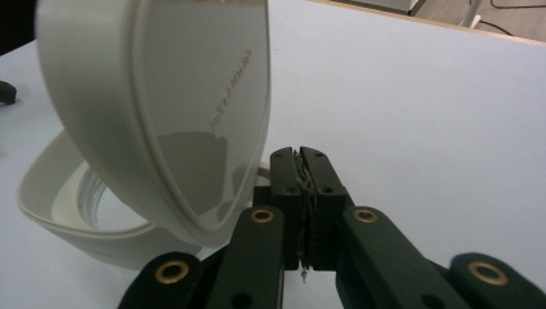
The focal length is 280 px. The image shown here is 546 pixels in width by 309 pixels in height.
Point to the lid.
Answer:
(160, 110)

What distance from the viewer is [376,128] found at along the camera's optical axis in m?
0.250

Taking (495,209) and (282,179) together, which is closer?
(282,179)

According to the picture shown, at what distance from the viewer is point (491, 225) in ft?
0.614

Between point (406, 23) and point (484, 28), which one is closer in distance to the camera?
point (406, 23)

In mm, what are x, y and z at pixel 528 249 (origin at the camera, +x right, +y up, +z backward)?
(162, -60, -177)

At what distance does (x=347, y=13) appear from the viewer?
1.247 ft

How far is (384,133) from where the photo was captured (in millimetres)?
246

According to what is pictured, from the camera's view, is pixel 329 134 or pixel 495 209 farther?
pixel 329 134

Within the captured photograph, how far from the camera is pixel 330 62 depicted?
31.5 cm

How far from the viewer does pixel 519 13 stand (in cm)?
145.9

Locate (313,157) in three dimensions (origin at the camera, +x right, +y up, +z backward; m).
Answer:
(0.016, -0.001, -0.109)

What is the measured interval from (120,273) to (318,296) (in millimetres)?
135

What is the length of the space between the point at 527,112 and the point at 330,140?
0.573ft

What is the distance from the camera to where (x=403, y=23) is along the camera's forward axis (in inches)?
13.77

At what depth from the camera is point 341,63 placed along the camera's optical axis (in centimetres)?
31.2

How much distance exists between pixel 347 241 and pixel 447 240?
0.156 metres

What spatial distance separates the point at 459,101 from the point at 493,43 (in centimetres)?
11.4
